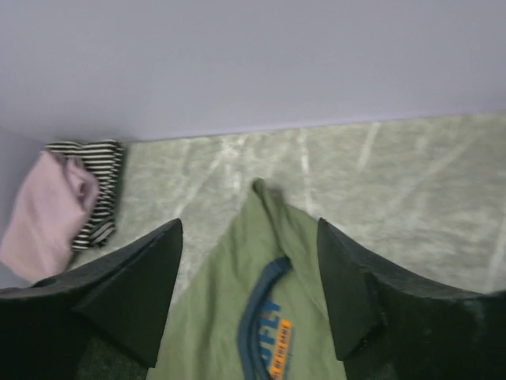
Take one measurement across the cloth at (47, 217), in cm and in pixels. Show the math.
Real span ≈ 22.4 cm
Edges: (22, 276), (74, 156)
Span in the image = √((74 − 22)² + (276 − 156)²) = 131 px
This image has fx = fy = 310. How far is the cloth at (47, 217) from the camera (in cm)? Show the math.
Distance = focal length × real span / span in the image = 310 × 22.4 / 131 = 53.0 cm
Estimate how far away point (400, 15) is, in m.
0.221
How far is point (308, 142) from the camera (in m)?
0.400
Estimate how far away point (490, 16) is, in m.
0.212
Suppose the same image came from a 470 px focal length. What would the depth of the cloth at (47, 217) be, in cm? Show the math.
Distance = focal length × real span / span in the image = 470 × 22.4 / 131 = 80.4 cm
